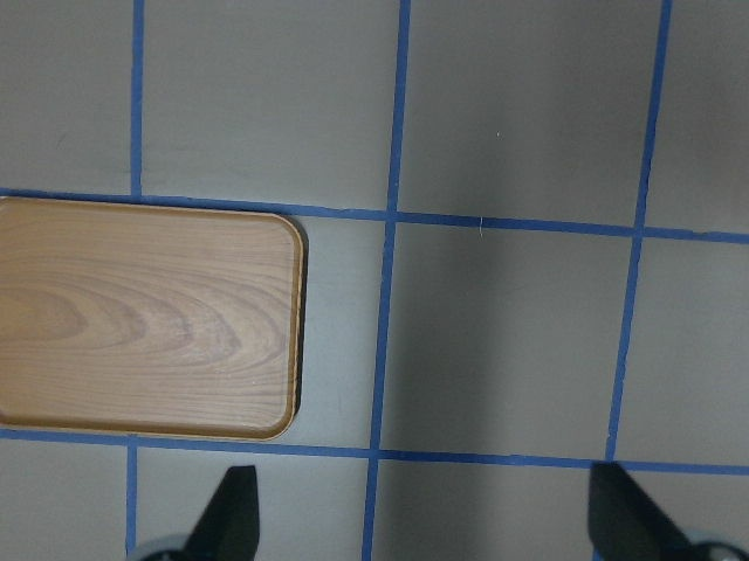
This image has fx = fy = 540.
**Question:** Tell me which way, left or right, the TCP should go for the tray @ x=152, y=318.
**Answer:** left

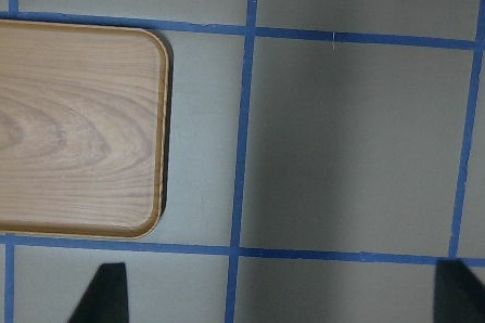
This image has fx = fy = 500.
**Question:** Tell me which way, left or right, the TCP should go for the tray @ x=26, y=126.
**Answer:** left

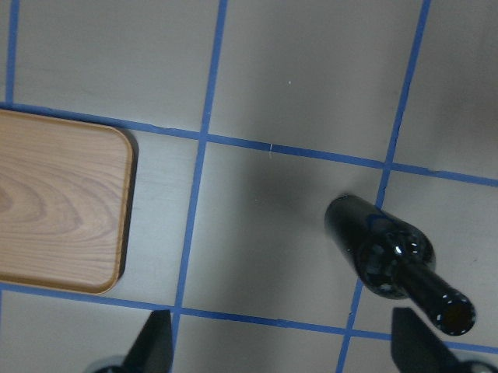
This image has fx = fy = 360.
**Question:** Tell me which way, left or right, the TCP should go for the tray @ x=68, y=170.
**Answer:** left

